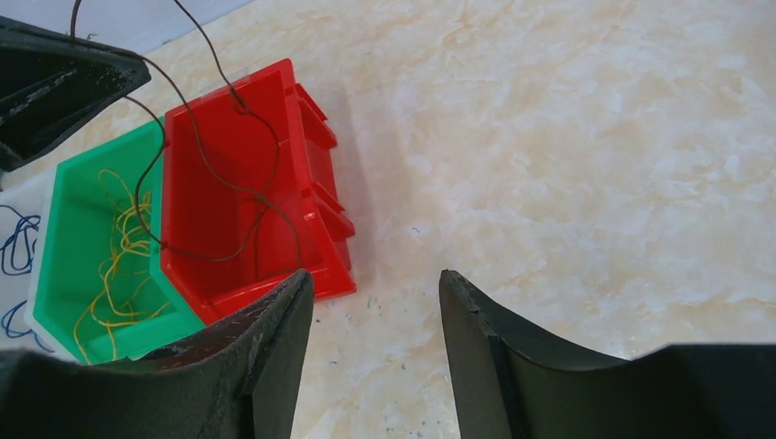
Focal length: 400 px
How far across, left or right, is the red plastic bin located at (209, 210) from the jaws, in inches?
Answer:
Roughly 5.7 in to the left.
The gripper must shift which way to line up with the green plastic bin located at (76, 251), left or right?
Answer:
Looks like left.
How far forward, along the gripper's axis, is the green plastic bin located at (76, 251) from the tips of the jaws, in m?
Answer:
0.116 m in the pointing direction.
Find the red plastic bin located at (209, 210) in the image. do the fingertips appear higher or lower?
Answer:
In the image, the fingertips appear lower than the red plastic bin located at (209, 210).
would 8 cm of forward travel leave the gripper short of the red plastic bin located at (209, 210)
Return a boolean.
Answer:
true
